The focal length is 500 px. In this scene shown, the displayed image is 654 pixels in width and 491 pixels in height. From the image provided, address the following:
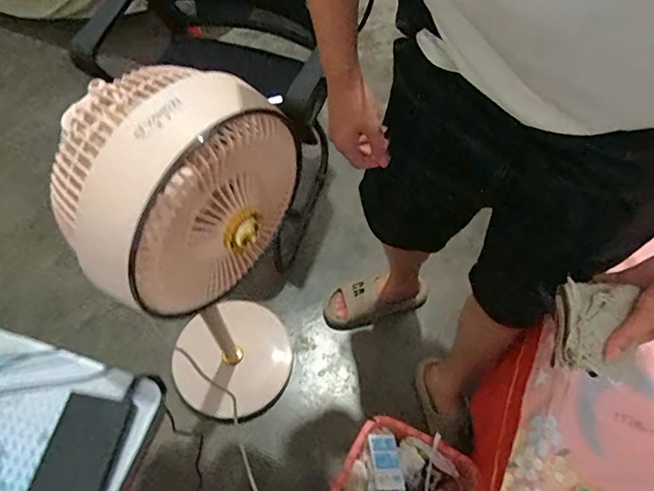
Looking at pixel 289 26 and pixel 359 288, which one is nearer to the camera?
pixel 359 288

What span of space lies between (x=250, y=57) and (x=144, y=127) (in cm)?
121.6

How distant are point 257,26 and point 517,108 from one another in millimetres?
1537

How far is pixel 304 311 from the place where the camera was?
1.377m

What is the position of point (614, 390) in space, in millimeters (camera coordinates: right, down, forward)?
(455, 230, 785)

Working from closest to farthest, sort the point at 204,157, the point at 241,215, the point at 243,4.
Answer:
1. the point at 204,157
2. the point at 241,215
3. the point at 243,4

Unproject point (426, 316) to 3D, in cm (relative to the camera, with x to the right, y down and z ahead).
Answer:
(26.9, 19.1, 134.5)

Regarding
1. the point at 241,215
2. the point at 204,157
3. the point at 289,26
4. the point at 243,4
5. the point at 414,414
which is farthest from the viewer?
the point at 289,26

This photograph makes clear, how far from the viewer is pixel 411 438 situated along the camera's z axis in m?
0.991

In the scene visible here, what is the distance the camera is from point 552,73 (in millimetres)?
350

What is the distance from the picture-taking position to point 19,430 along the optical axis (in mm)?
546

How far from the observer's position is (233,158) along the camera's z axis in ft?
1.645

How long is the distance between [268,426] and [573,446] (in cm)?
71.5

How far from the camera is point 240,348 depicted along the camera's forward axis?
1289 millimetres

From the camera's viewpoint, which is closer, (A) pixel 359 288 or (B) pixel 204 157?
(B) pixel 204 157

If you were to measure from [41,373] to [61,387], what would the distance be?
3.7 cm

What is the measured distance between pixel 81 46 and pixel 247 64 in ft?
1.903

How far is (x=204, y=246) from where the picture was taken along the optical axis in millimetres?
529

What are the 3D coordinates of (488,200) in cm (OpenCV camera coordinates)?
(22.5, -6.3, 69.6)

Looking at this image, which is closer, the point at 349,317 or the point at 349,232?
the point at 349,317

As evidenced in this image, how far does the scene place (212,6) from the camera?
157.4 centimetres

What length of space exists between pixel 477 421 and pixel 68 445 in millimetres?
777

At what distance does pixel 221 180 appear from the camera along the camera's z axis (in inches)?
19.95
